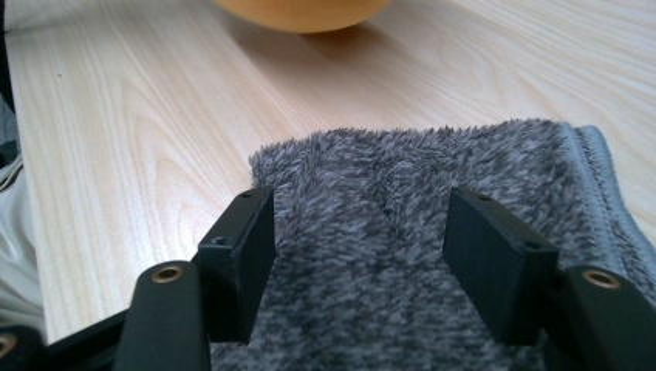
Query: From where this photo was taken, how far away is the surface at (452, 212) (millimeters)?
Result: Its depth is about 94 mm.
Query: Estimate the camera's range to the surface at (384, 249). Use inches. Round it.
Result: It's 5 in away.
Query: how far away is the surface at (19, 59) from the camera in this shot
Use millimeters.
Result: About 257 mm.
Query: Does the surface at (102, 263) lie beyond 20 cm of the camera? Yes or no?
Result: No.
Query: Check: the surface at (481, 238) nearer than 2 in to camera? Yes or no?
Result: No.
